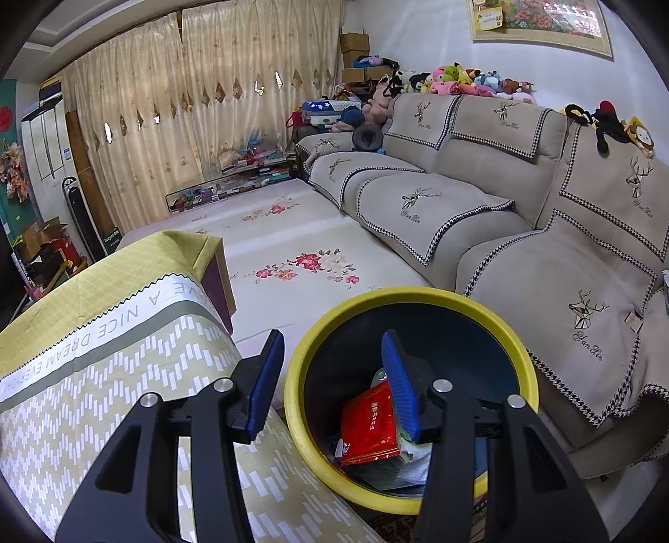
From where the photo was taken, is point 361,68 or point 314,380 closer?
point 314,380

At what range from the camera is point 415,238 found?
94.3cm

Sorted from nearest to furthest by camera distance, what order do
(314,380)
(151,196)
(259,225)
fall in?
(314,380), (259,225), (151,196)

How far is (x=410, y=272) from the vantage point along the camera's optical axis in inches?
42.11

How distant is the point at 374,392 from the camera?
302 millimetres

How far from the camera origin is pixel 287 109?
2.278 m

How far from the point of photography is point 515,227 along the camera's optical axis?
84.9cm

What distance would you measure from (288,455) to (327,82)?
3007mm

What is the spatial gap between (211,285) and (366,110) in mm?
2122

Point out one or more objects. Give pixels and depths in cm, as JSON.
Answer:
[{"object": "red packet", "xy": [368, 422], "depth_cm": 26.3}, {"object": "yellow bin", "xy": [418, 299], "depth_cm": 28.4}]

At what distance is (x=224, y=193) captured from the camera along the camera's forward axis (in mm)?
2139

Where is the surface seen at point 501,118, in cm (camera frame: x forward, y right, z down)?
(93.7, 87.8, -80.7)

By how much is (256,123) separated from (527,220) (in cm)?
253.3

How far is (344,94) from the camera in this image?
2.110 metres

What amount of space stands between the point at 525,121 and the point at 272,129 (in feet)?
7.691

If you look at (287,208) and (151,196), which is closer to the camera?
(287,208)

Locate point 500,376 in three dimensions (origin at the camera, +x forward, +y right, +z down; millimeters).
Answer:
(215, 180, 110)

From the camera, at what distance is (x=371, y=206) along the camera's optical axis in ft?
3.943
